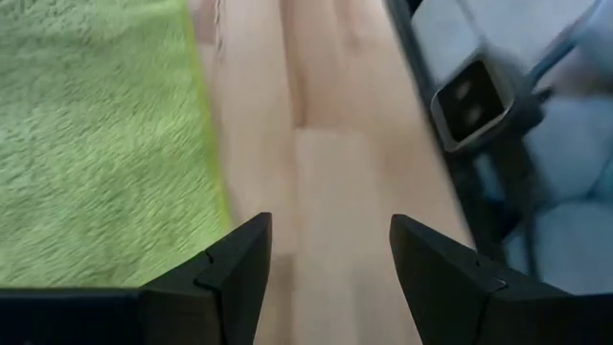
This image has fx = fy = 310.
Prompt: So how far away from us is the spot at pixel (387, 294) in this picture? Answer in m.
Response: 0.147 m

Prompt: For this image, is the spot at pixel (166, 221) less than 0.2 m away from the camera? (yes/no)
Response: Yes

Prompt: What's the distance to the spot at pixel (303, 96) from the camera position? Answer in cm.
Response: 19.1 cm

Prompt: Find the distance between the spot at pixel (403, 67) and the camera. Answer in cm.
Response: 23.4 cm

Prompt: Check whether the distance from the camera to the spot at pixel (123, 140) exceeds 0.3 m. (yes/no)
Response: No

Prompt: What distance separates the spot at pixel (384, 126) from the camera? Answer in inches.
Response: 7.8 in

